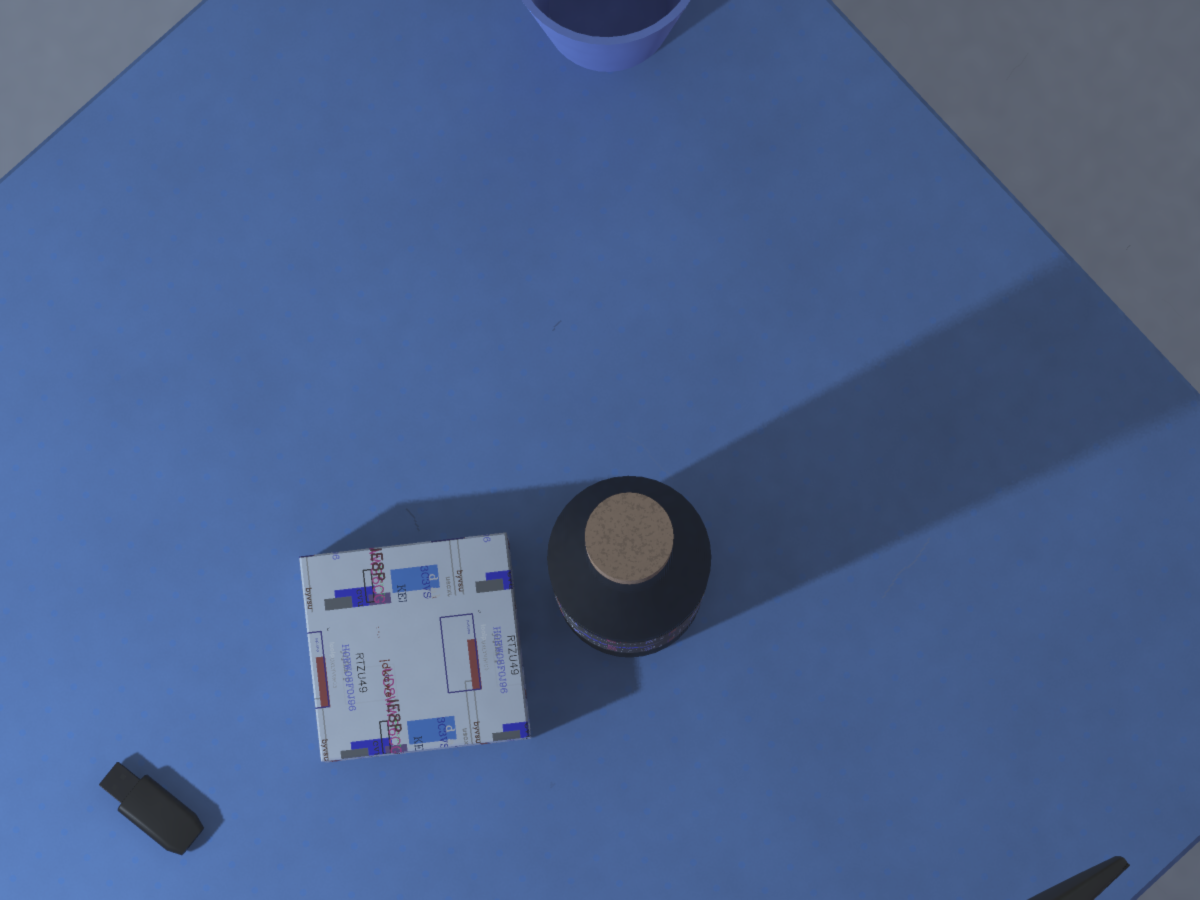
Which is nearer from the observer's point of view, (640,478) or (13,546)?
(640,478)

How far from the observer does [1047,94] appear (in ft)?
7.549

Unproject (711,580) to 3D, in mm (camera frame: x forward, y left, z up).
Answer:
(1411, -45, -53)

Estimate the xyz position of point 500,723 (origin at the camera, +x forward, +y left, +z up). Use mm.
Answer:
(1378, 39, -108)

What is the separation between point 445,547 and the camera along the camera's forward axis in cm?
138.6

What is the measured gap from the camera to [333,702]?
4.526 feet

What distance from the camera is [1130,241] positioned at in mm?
2290

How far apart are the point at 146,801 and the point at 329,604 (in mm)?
109

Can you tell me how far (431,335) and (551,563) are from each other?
0.184m

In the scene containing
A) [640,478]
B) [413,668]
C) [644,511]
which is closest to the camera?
[644,511]

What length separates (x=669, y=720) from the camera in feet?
4.609

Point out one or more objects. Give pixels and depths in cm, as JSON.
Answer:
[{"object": "box", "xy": [414, 647], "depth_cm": 138.2}, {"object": "USB stick", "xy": [153, 809], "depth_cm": 139.5}]

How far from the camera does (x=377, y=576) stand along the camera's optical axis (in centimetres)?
138.5

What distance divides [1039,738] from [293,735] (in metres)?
0.300

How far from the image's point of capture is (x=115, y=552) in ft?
4.639

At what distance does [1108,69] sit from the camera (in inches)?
90.65

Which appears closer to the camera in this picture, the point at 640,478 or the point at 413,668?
the point at 640,478

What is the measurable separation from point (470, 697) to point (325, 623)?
6.5 cm
